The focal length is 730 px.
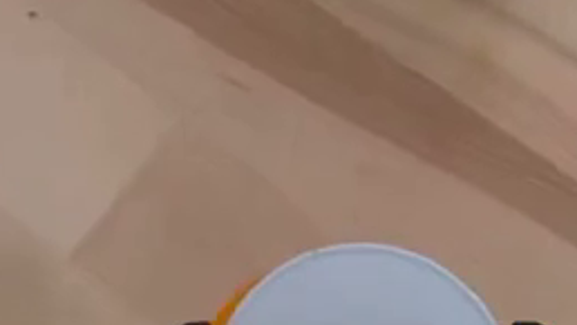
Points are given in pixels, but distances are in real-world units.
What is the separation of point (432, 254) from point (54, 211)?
9.7 cm

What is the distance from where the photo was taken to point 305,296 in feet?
0.351

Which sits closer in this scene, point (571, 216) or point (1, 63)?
point (571, 216)

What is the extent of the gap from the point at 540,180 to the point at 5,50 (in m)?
0.146

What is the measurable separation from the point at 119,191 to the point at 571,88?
12.0 centimetres

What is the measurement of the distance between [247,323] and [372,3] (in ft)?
0.387

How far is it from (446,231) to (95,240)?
8.9cm

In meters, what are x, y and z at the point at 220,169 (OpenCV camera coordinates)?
(-0.018, 0.002, 0.189)

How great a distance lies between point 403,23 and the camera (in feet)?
0.647

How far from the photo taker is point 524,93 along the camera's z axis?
190mm

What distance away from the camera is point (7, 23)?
0.672ft

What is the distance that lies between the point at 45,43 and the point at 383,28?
0.092 meters

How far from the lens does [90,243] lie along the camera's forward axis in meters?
0.186

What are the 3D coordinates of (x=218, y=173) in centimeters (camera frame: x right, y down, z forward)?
(-1.8, 0.3, 18.9)

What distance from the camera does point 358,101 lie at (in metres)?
0.192

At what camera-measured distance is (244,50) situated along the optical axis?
0.198 metres

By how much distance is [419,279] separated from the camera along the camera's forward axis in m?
0.108

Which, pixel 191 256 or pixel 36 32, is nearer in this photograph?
pixel 191 256

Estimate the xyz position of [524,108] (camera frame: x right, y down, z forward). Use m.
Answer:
(0.061, -0.014, 0.188)

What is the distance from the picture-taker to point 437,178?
0.185 meters
